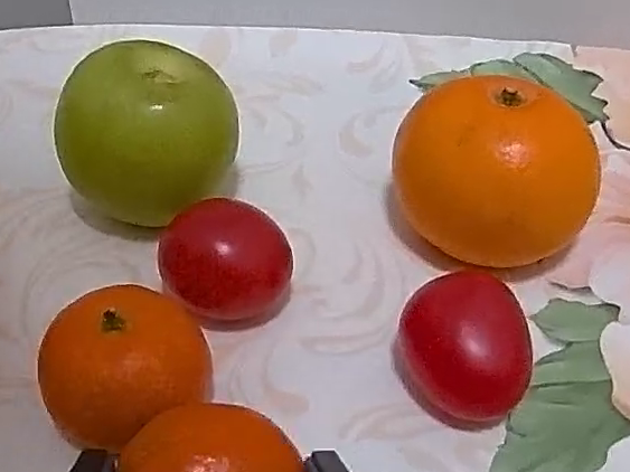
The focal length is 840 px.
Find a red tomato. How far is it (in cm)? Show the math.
Location: (461, 334)
Edge pixels: (441, 276), (490, 421)
Size in the image = sqrt((490 - 441)**2 + (421 - 276)**2) = 153 px
Actual size ~ 3.5 cm
Depth = focal length * actual size / size in the image = 840 * 3.5 / 153 = 19.2 cm
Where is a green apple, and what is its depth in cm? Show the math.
Location: (144, 118)
Edge pixels: (64, 85), (223, 176)
Size in the image = sqrt((223 - 64)**2 + (176 - 85)**2) = 183 px
Actual size ~ 5.1 cm
Depth = focal length * actual size / size in the image = 840 * 5.1 / 183 = 23.4 cm
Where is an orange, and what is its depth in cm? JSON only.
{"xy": [492, 162], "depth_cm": 20.0}
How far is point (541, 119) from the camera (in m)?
0.20
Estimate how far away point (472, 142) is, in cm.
20.4
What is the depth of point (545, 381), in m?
0.19
